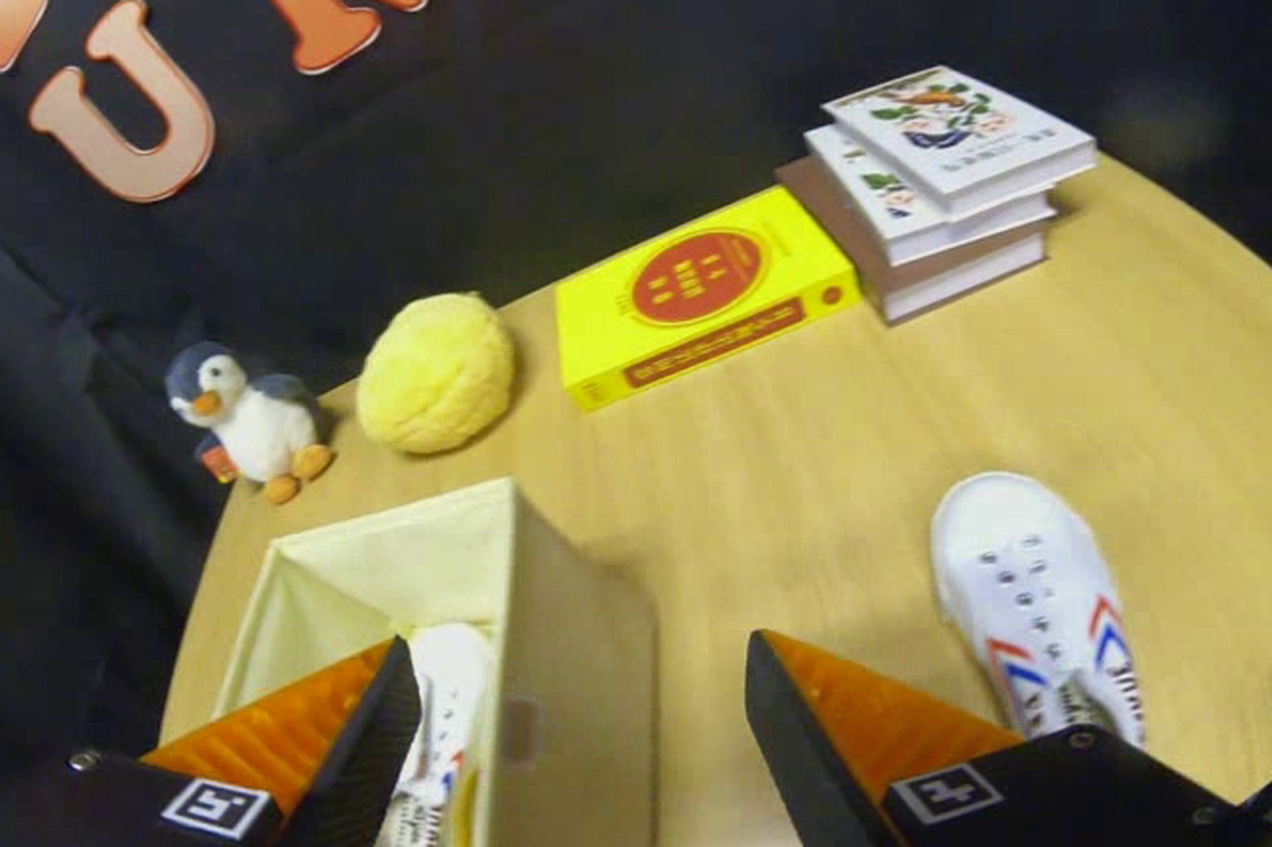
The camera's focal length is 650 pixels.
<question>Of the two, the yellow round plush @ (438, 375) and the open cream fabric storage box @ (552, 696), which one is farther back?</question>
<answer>The yellow round plush.</answer>
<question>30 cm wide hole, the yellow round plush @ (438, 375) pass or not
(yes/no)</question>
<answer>Yes.</answer>
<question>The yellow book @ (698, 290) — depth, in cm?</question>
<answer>55.5 cm.</answer>
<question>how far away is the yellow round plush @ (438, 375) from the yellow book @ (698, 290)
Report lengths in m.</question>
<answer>0.246 m.</answer>
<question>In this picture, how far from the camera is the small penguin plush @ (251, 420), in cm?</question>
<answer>68.0 cm.</answer>
